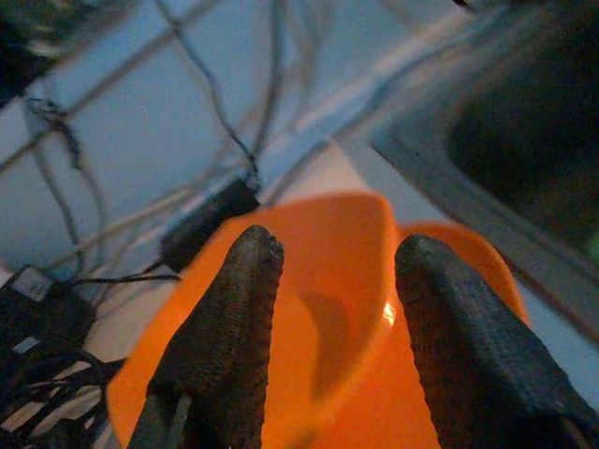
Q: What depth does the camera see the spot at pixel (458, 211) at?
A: 11.1 in
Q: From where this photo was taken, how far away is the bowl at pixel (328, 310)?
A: 10.2 in
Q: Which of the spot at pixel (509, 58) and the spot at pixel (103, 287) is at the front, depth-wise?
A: The spot at pixel (509, 58)
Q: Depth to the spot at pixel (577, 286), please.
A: 7.8 in
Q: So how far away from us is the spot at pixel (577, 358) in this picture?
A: 6.8 in
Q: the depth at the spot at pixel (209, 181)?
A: 17.9 in
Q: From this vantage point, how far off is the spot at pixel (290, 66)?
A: 16.2 in
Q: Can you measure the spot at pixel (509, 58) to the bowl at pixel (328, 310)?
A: 13.7 in
